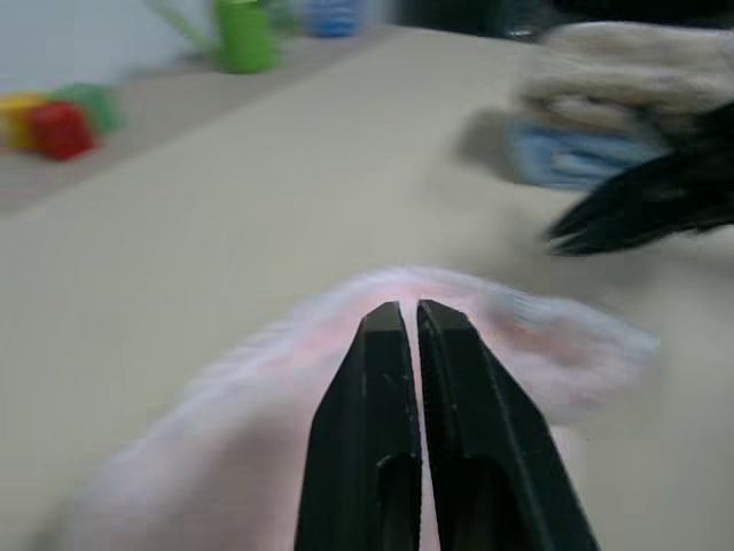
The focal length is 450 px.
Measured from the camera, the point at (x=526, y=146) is 35 centimeters away.
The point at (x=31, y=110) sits 40 centimeters from the camera.
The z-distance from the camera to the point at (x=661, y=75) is 31 centimeters.
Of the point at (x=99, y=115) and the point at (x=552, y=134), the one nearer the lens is the point at (x=552, y=134).
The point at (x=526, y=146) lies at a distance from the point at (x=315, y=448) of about 34 centimeters.
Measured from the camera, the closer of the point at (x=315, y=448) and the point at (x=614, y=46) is the point at (x=315, y=448).
